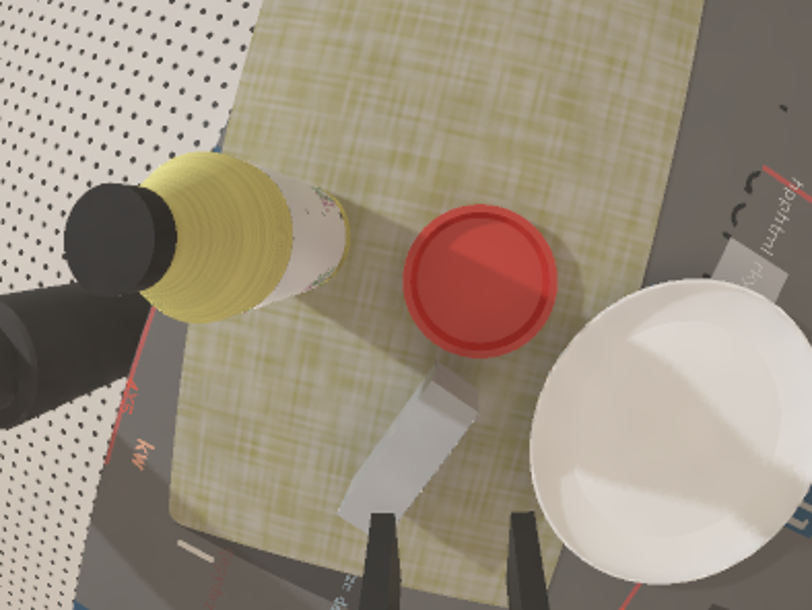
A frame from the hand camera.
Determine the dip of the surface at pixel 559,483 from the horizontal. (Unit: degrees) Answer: about 23°
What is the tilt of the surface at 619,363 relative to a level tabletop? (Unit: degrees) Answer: about 0°
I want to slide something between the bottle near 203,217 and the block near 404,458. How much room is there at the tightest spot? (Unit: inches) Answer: about 2.9 inches
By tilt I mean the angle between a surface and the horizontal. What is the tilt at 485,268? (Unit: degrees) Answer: about 0°
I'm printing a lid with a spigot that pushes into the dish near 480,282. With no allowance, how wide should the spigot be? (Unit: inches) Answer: about 2.9 inches
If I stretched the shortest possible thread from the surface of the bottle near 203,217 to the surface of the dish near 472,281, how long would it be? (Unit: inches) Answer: about 1.3 inches
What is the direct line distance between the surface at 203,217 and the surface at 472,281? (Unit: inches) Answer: about 7.2 inches
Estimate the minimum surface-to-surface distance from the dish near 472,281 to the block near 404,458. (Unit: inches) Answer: about 0.4 inches
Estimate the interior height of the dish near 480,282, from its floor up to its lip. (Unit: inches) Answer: about 0.4 inches
